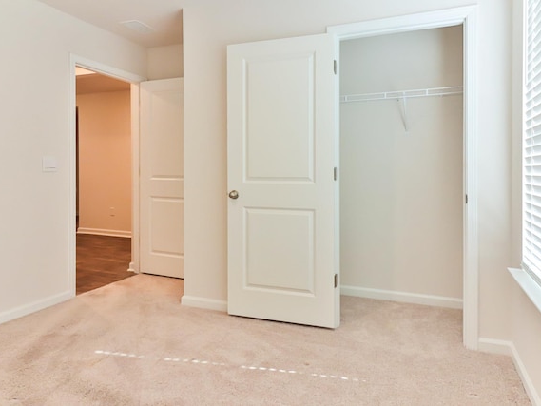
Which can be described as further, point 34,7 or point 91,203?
point 91,203

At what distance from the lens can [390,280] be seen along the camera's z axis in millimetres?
3451

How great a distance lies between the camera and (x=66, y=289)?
11.1ft

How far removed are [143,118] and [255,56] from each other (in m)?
1.85

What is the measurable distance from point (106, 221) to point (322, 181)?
17.2 feet

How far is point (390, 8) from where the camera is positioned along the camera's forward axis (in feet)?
8.64

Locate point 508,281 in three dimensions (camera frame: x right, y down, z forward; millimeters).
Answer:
(1394, 463, 2395)

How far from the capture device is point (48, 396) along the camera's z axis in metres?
1.88

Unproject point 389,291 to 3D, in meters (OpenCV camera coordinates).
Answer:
(1.01, 0.75, 3.45)

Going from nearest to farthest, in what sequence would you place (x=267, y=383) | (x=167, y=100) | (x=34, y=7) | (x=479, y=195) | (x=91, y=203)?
1. (x=267, y=383)
2. (x=479, y=195)
3. (x=34, y=7)
4. (x=167, y=100)
5. (x=91, y=203)

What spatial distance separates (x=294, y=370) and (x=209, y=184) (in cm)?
156

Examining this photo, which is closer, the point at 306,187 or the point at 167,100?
the point at 306,187

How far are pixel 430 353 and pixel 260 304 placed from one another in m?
1.16

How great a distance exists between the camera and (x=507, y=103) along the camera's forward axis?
2.37m

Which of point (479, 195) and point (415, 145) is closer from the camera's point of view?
point (479, 195)

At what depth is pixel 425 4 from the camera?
255cm

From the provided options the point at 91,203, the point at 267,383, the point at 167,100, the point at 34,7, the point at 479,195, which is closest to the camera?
the point at 267,383

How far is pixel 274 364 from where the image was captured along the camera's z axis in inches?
88.0

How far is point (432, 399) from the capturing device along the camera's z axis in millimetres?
1906

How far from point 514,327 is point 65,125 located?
3.55 metres

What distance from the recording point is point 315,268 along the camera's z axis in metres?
2.80

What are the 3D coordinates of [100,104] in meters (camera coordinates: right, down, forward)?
(-2.91, -1.69, 6.80)

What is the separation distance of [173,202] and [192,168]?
3.35 feet
